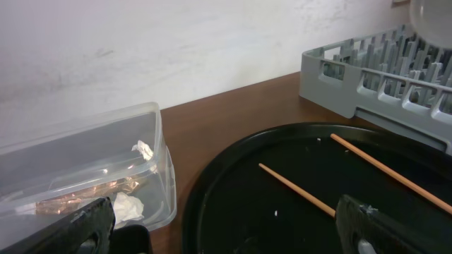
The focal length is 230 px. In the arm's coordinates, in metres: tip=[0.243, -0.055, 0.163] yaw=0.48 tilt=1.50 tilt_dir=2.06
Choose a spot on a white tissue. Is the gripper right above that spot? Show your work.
White tissue: at (128, 204)
Going straight down, the gripper lands: below the picture
Error right in the picture ~ -0.145 m
Error up in the picture ~ 0.135 m
Picture right, in the arm's axes = (cos(yaw), sin(yaw)) = (cos(0.48), sin(0.48)) = (0.887, 0.462)
Picture up, in the arm's axes = (-sin(yaw), cos(yaw)) = (-0.462, 0.887)
Move = error right * picture right + error up * picture up = -0.145 * (0.887, 0.462) + 0.135 * (-0.462, 0.887) = (-0.191, 0.053) m
Target = tip + move = (0.243, -0.055) + (-0.191, 0.053) = (0.052, -0.002) m
Length of the move = sqrt((-0.191)**2 + 0.053**2) = 0.198 m
Lined up (within 0.02 m)? 0.198 >= 0.02, so no
